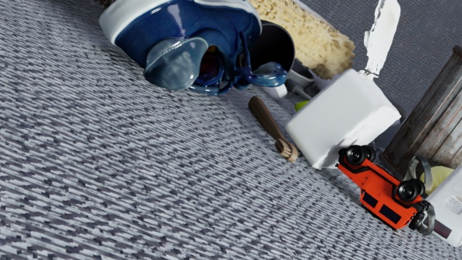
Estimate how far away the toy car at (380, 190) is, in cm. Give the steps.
Edges: (338, 157), (434, 224)
True size parallel to the image plane ≈ 11.1 cm
Size in pixels = sqrt((434 - 338)^2 + (224 - 157)^2) = 117 px
Focal length ≈ 710 px
Distance = focal length * true size / size in pixels = 710 * 11.1 / 117 = 67.4 cm
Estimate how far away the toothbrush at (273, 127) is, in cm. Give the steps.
Edges: (250, 98), (295, 161)
True size parallel to the image plane ≈ 7.9 cm
Size in pixels = sqrt((295 - 250)^2 + (161 - 98)^2) = 77 px
Distance = focal length * true size / size in pixels = 710 * 7.9 / 77 = 72.8 cm
